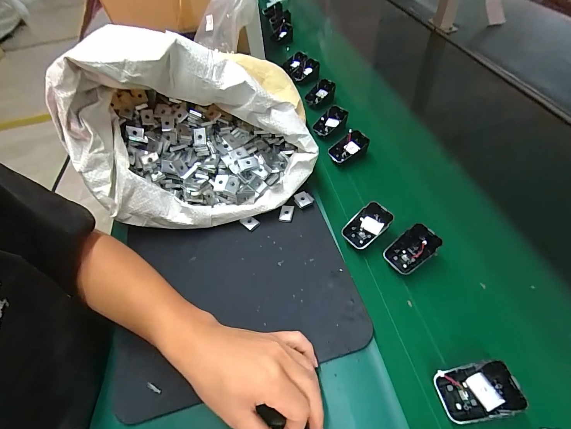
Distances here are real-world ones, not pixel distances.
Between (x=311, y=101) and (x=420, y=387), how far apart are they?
1.837 ft

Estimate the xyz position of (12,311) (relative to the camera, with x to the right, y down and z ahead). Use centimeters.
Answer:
(-21.3, 7.6, 22.4)

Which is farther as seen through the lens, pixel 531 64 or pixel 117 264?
pixel 531 64

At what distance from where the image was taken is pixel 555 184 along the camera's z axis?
0.812m

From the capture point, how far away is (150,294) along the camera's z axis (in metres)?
0.299

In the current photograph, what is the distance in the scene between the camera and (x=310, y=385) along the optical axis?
26.5cm

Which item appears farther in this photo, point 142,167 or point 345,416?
point 142,167

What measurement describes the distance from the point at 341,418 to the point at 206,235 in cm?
29.1

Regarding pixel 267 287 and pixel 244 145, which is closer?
pixel 267 287

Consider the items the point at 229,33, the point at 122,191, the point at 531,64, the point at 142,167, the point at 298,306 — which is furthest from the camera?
the point at 531,64

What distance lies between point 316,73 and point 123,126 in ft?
1.533

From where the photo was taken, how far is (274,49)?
91.0 centimetres

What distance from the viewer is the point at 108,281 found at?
29.9cm

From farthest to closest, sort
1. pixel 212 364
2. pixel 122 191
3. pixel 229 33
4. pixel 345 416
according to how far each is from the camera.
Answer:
pixel 229 33
pixel 122 191
pixel 345 416
pixel 212 364

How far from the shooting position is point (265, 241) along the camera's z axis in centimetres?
42.6

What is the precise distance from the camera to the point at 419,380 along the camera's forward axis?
31.8cm

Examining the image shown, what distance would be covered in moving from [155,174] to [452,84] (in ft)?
3.981

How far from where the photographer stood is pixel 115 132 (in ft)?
1.408

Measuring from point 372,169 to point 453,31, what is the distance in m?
0.641

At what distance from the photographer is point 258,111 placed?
0.420 meters

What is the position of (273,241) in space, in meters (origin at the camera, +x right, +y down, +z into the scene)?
(-0.017, 0.040, 0.424)

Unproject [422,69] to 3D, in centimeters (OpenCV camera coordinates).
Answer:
(49.6, -52.4, 104.0)

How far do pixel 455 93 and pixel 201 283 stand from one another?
1.383 metres
